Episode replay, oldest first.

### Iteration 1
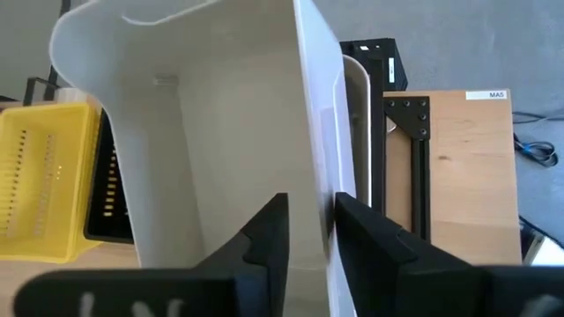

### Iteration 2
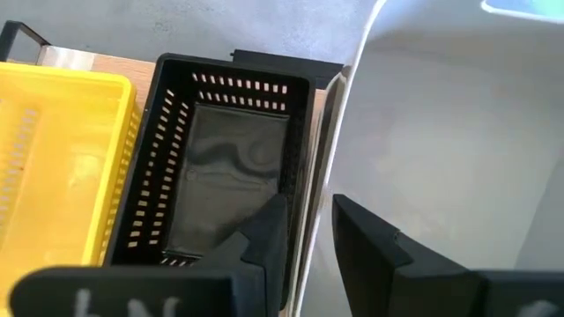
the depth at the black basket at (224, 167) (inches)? about 9.6 in
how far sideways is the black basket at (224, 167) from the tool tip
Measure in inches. left 2.3 in
